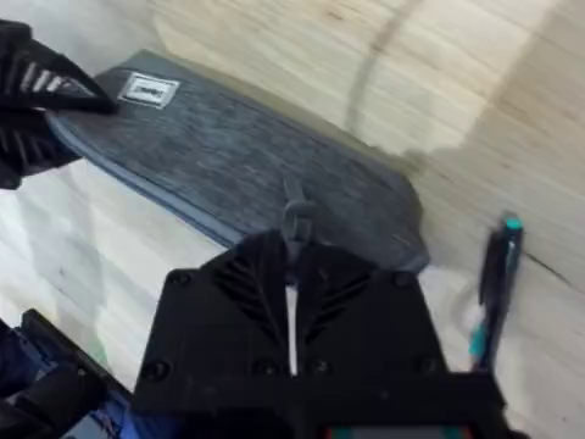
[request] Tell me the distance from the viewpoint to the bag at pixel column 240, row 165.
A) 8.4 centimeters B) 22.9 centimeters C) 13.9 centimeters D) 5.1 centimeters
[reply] B
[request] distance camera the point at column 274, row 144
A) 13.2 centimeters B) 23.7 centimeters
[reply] B
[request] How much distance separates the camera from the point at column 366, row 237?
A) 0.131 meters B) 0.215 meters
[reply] B
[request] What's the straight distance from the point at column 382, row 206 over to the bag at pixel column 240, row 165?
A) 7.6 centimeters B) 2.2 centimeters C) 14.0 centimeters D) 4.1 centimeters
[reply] A
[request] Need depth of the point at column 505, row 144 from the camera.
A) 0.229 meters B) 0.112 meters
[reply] A
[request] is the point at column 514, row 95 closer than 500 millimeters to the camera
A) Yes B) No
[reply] A
